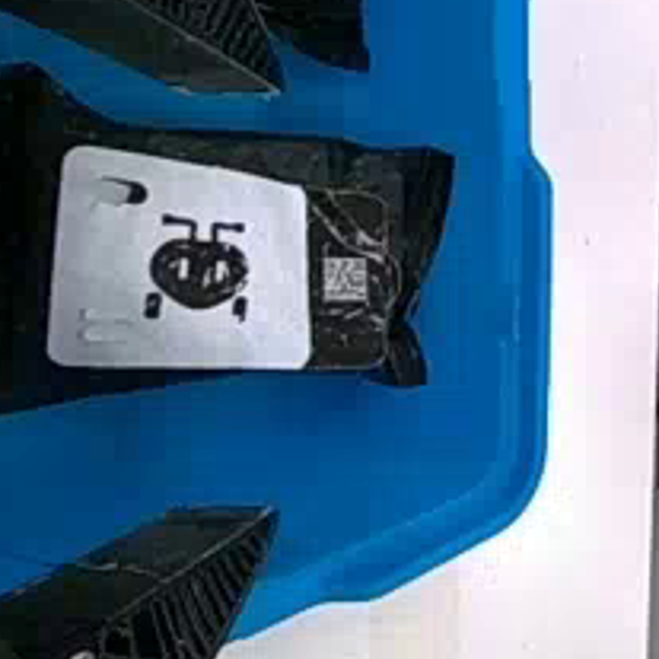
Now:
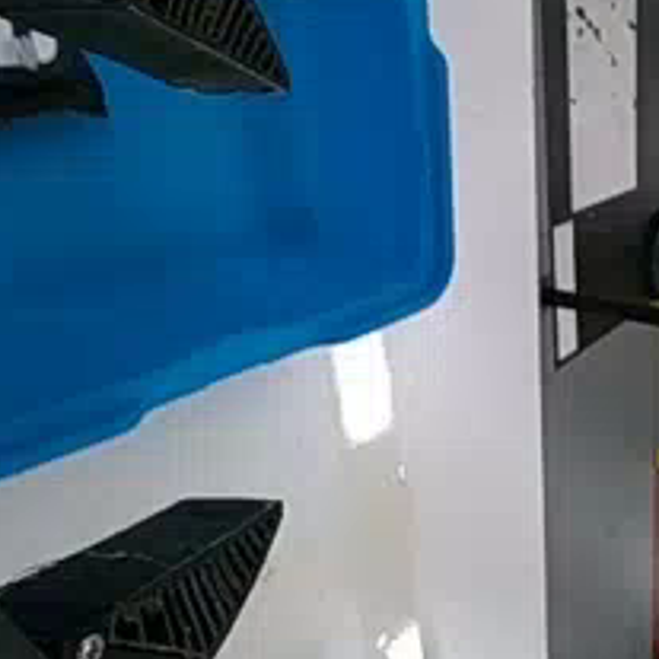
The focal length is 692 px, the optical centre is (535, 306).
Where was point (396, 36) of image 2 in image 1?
[484, 149]
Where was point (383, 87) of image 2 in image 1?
[462, 217]
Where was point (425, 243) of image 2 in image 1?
[505, 438]
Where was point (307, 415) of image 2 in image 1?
[333, 644]
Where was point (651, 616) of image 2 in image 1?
out of view
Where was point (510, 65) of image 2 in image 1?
[636, 179]
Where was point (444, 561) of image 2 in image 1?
out of view
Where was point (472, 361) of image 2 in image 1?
[565, 551]
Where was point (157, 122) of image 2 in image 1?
hidden
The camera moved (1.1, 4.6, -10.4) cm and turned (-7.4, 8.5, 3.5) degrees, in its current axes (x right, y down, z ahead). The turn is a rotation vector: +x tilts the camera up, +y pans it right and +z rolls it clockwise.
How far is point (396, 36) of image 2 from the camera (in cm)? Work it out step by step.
Match in image 1: (484, 149)
Lens distortion: small
With the camera's turn undone = (484, 149) rotated by (7.4, -8.5, -3.5) degrees = (362, 53)
Disparity in x = 362 - 396 = -34 px
Pixels from centre = 362 - 535 = -173 px
Depth = (focal length · move right - pixels from centre · move ahead) / disparity = (692 · 1.1 - (-173) · (-10.4)) / (-34) = (761.2 - 1799.2) / (-34) = -1038 / (-34) = 30.5 cm
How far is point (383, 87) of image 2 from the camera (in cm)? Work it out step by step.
Match in image 1: (462, 217)
Lens distortion: small
With the camera's turn undone = (462, 217) rotated by (7.4, -8.5, -3.5) degrees = (344, 128)
Disparity in y = 128 - 87 = 41 px
Pixels from centre = 128 - 306 = -178 px
Depth = (focal length · move down - pixels from centre · move ahead) / disparity = (692 · 4.6 - (-178) · (-10.4)) / 41 = (3183.2 - 1851.2) / 41 = 1332 / 41 = 32.5 cm
